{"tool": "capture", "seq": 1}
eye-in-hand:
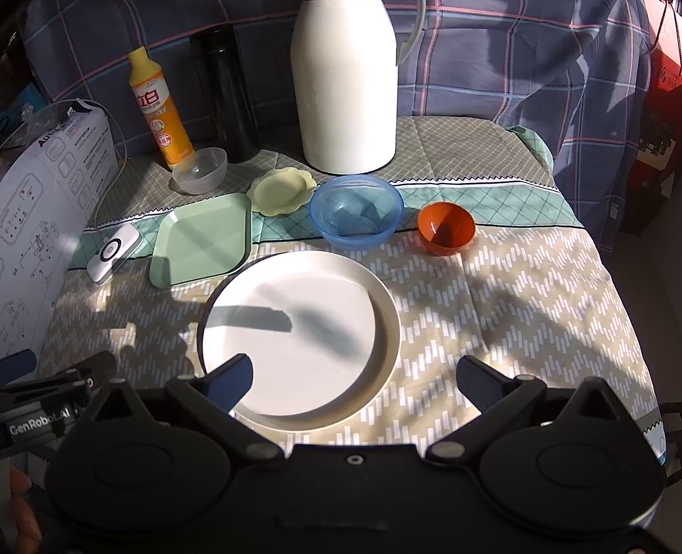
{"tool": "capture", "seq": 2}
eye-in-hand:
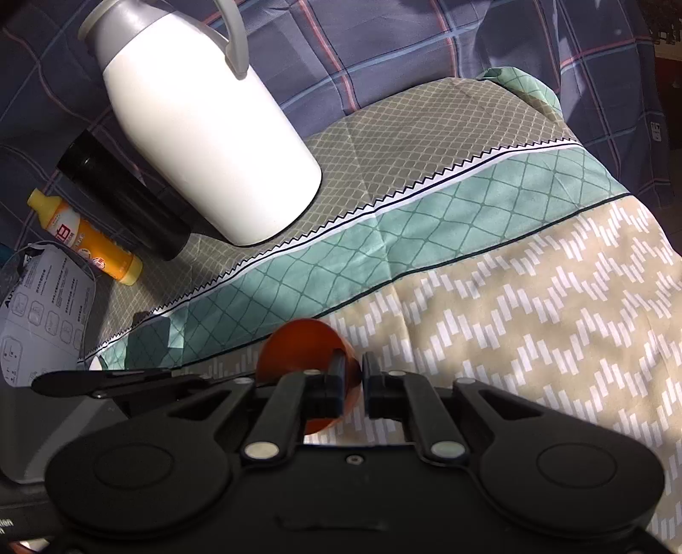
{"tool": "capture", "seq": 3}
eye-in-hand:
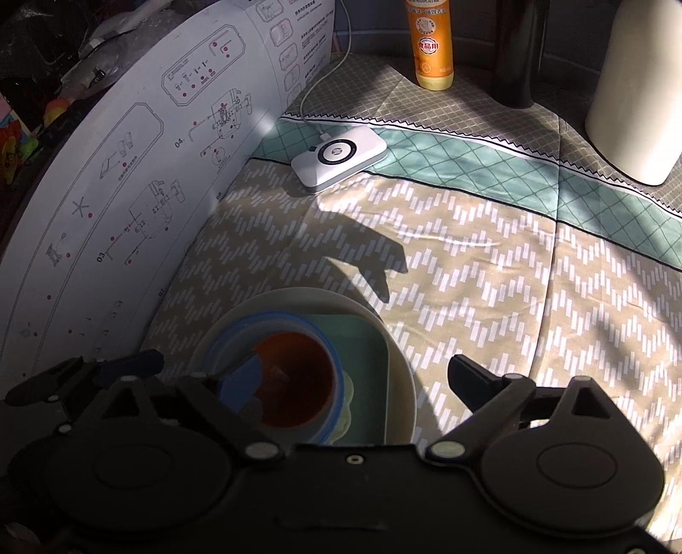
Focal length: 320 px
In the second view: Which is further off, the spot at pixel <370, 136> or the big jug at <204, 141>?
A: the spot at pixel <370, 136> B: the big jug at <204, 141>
A
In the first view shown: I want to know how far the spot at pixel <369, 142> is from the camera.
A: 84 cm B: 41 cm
B
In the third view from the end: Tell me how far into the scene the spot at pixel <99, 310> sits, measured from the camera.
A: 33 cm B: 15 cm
A
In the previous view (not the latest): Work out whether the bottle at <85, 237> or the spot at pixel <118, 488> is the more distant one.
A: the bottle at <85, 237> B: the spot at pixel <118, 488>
A
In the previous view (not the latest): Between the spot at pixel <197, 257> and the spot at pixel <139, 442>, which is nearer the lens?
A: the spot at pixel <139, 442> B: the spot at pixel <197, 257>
A
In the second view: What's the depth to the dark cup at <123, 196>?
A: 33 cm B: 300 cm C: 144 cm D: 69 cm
A
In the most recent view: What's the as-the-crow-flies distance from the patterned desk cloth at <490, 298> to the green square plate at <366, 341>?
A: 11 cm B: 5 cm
A
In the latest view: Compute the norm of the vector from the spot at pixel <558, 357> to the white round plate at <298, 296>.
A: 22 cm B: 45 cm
A
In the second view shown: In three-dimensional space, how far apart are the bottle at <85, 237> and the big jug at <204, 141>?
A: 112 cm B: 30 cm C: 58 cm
B
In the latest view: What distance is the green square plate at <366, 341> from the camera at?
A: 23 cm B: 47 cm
A
